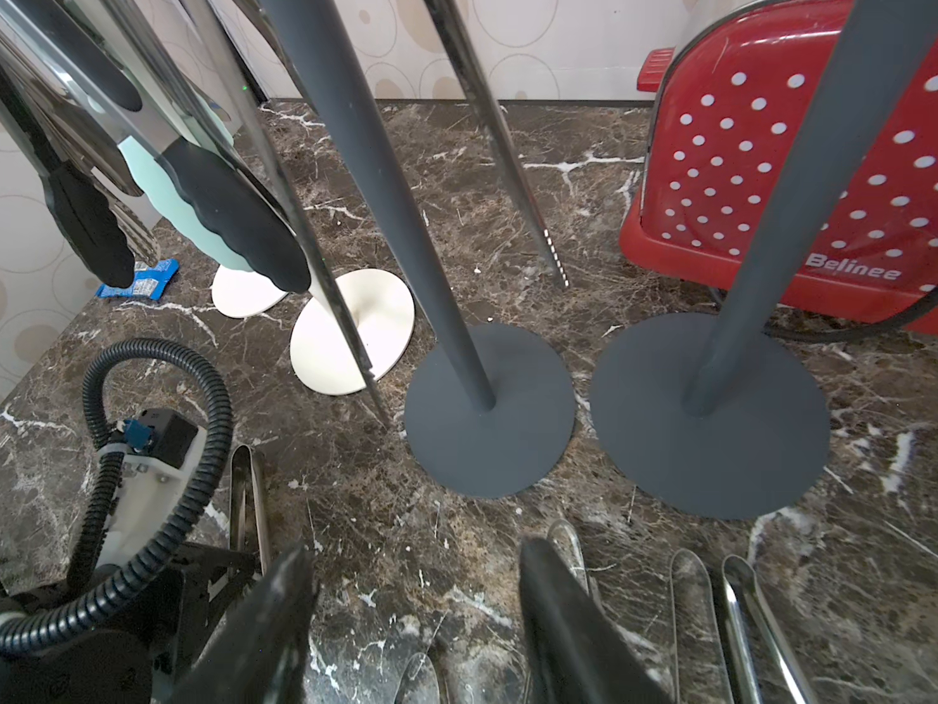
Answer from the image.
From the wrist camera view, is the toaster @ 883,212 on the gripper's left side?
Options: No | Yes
No
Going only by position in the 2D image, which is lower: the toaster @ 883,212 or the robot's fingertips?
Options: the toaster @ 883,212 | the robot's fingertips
the robot's fingertips
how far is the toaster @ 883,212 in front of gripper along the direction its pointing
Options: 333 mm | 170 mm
170 mm
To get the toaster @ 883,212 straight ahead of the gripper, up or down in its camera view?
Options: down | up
up
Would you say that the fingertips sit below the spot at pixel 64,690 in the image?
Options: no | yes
no
